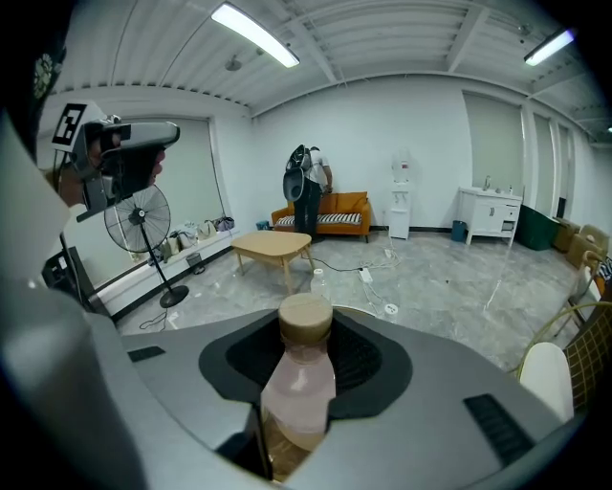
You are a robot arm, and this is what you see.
Q1. For this image, determine the depth of the point at column 335, row 122. (in m)
A1. ~2.11 m

Q2. Using depth, how far is the point at column 295, row 181 from the point at column 335, row 122? (in m)
A2. ~1.43 m

Q3. Find the distance between the point at column 426, row 157 and the camera. (in m)
A3. ~1.72 m

Q4. Compute the norm of the vector from the point at column 306, row 264 to the point at column 372, row 241. (in m)
A4. ~1.12 m

Q5. what is the distance from camera to the point at column 377, row 177 minus the distance to the point at column 306, row 264
(in m)
A5. ~0.39 m

Q6. how far away is the point at column 295, row 181 from the camera in this shot
(in m)
A6. ~1.93 m

Q7. Please tell me whether the point at column 252, row 126 or the point at column 372, row 241 is farther from the camera.
A7. The point at column 252, row 126

